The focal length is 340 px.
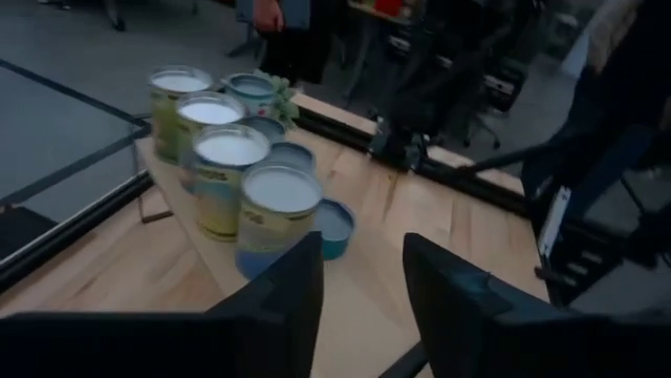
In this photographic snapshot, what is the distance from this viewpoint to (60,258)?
1.426 ft

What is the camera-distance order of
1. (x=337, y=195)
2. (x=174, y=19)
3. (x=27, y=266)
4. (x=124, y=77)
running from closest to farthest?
(x=27, y=266)
(x=337, y=195)
(x=124, y=77)
(x=174, y=19)

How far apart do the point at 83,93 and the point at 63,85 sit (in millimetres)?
156

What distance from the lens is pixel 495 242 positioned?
706mm

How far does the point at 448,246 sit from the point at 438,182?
0.703 feet

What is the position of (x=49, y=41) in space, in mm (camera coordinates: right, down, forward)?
(-2221, -1163, 2593)

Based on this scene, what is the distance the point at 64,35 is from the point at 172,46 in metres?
0.796

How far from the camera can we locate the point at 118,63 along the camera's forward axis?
2.616 metres

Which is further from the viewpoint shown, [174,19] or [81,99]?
[174,19]

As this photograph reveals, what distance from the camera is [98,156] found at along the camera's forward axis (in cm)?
182.1

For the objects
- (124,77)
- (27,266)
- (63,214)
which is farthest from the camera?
(124,77)

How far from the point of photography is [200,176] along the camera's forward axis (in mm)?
303

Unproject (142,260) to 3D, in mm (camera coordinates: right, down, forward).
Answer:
(-269, 94, 463)

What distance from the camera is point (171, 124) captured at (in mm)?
378

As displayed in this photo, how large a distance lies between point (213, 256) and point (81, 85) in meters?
2.644

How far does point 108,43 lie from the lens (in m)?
2.823

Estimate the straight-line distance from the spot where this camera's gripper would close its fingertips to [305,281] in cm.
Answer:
4.1

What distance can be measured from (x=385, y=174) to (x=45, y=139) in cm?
199.9

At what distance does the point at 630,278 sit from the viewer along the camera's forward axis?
201.3 centimetres

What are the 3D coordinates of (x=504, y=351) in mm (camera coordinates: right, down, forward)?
(27, 26, 55)

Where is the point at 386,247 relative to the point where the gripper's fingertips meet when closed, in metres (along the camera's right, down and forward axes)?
(0.048, 0.046, 0.294)

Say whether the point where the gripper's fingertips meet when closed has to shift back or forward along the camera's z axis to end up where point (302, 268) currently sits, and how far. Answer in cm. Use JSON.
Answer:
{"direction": "back", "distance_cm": 3.2}

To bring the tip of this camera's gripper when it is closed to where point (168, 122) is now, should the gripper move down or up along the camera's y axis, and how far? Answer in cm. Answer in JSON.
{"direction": "up", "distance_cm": 9.7}

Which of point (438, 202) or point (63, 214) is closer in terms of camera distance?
point (438, 202)

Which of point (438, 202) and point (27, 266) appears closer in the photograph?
point (27, 266)

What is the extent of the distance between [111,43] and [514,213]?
11.022 feet

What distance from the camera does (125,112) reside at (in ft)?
7.115
